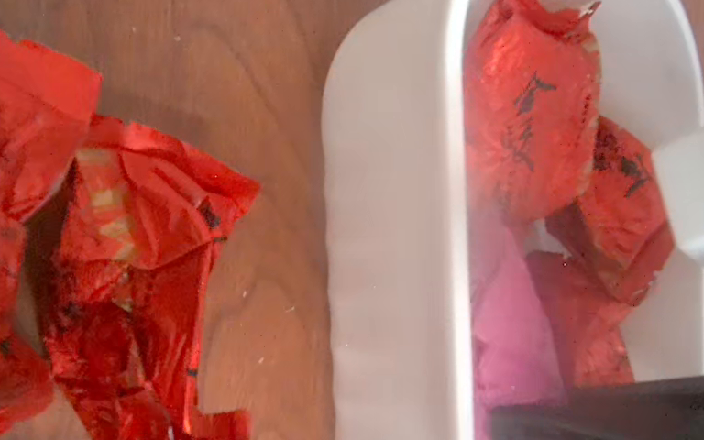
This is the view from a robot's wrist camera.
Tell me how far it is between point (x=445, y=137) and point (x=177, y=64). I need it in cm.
The direct distance between point (x=445, y=137) and point (x=177, y=64) works out to 7.7 centimetres.

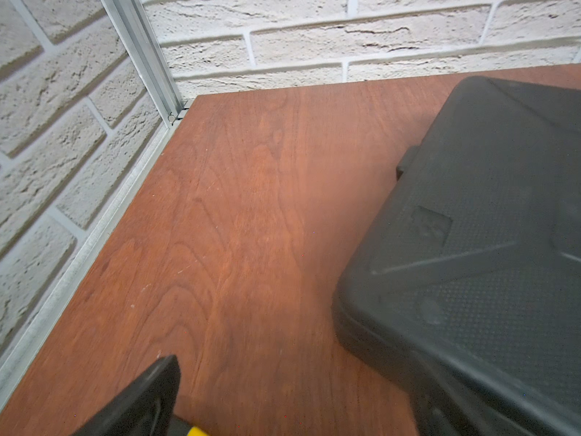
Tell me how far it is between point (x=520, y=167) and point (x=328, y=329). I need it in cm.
The direct distance between point (x=520, y=167) and point (x=328, y=329) works out to 14.6 centimetres.

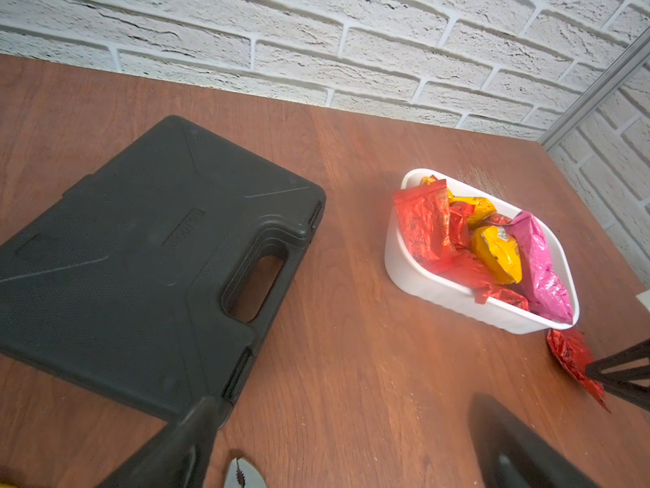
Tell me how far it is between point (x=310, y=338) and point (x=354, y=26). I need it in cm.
The direct distance between point (x=310, y=338) and point (x=354, y=26) works out to 43.6 centimetres.

